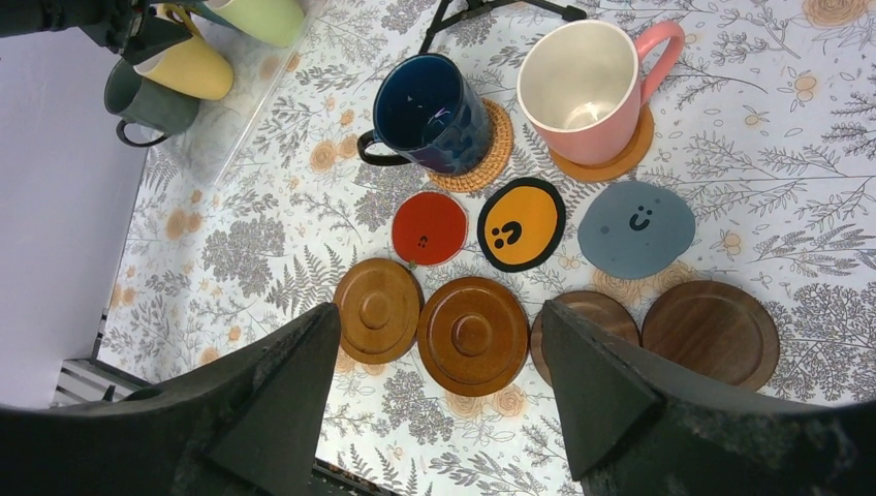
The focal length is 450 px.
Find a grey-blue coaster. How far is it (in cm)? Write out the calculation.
Location: (636, 227)
Edges: (597, 267), (673, 192)
Span in the image = sqrt((673 - 597)^2 + (267 - 192)^2) = 107 px
True span: about 8.6 cm
Depth = focal length * true span / span in the image = 450 * 8.6 / 107 = 36.2 cm
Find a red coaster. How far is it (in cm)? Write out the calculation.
Location: (430, 222)
Edges: (429, 192), (429, 265)
Span in the image = 265 - 192 = 73 px
True span: about 7.6 cm
Depth = focal length * true span / span in the image = 450 * 7.6 / 73 = 46.8 cm
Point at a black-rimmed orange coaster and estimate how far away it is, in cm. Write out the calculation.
Location: (521, 219)
Edges: (487, 259), (556, 190)
Span in the image = sqrt((556 - 487)^2 + (259 - 190)^2) = 98 px
True span: about 8.9 cm
Depth = focal length * true span / span in the image = 450 * 8.9 / 98 = 40.9 cm
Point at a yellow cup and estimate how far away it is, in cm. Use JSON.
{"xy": [187, 67], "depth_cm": 58.0}
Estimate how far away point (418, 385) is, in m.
0.438
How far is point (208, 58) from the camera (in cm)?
60.1
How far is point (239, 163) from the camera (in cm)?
61.3
